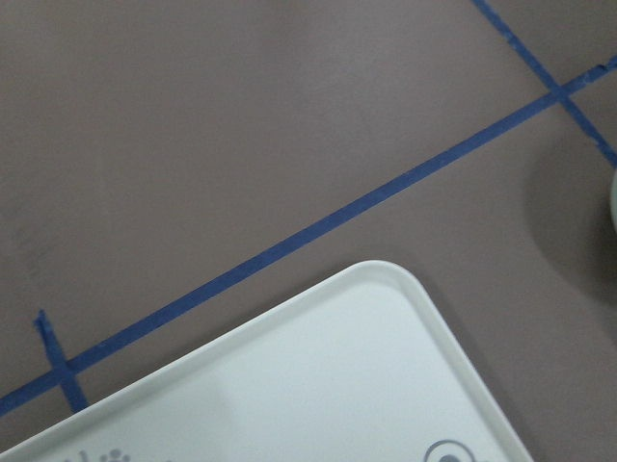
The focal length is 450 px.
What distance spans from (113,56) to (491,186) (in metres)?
0.311

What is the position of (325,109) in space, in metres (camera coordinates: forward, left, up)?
(0.347, -0.013, 0.096)

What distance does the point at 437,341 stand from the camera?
0.965ft

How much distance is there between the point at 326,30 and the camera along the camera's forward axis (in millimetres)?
368

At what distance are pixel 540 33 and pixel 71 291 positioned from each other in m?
0.420

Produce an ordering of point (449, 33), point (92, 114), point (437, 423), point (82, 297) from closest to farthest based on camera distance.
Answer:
point (437, 423)
point (82, 297)
point (92, 114)
point (449, 33)

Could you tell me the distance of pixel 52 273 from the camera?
30.8 centimetres

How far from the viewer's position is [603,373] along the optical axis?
0.965 feet

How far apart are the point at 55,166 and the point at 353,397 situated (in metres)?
0.270

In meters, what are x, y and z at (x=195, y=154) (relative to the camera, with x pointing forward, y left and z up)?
(0.334, 0.085, 0.059)

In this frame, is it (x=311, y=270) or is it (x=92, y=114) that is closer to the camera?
(x=311, y=270)

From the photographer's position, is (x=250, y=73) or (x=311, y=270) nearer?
(x=311, y=270)

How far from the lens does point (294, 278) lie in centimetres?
31.1

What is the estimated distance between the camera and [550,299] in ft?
1.009

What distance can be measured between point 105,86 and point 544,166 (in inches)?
13.47

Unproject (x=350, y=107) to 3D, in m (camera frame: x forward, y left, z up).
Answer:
(0.348, -0.032, 0.098)

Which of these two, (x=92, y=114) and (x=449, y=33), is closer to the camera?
(x=92, y=114)

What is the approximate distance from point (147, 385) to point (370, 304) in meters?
0.152

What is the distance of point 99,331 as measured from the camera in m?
0.297

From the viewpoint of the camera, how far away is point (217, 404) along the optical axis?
28.1 centimetres

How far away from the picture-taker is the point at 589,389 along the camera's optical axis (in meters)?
0.292

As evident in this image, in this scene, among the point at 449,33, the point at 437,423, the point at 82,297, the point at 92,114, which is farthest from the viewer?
the point at 449,33

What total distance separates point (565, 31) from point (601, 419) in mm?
308
